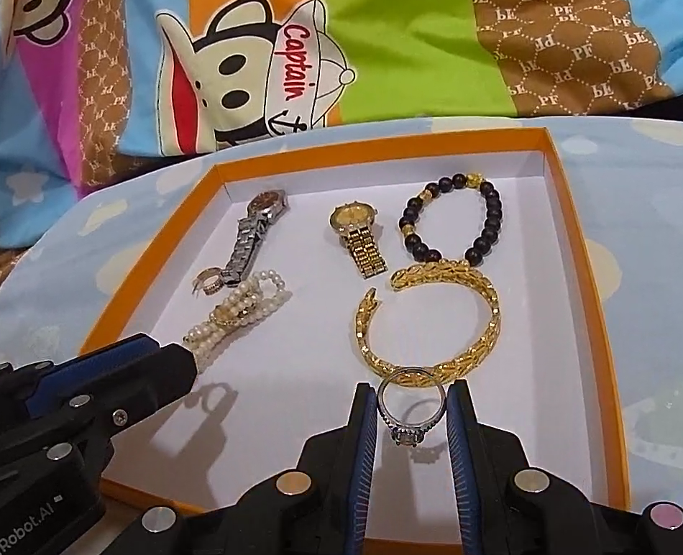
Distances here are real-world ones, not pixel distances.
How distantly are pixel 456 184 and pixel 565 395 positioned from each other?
0.14m

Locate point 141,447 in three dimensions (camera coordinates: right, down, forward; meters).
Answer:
(-0.088, 0.071, 0.168)

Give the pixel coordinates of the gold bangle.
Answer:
(427, 323)

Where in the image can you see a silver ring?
(410, 402)

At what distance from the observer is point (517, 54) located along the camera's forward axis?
0.32 meters

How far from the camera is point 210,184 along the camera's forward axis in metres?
0.27

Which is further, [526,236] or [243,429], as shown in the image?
[526,236]

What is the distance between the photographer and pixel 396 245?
21.4 cm

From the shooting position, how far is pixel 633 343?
138mm

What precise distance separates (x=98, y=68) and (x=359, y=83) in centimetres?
36.5

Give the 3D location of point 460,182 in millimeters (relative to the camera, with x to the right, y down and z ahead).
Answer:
(64, -52, 233)

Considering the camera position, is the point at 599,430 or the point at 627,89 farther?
the point at 627,89

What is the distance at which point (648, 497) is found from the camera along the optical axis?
0.10 m

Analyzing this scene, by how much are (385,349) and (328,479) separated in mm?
91

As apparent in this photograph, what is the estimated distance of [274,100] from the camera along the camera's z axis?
39.1cm

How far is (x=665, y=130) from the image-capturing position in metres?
0.23

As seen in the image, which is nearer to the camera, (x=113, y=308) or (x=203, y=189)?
(x=113, y=308)

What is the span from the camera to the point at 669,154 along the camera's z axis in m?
0.21
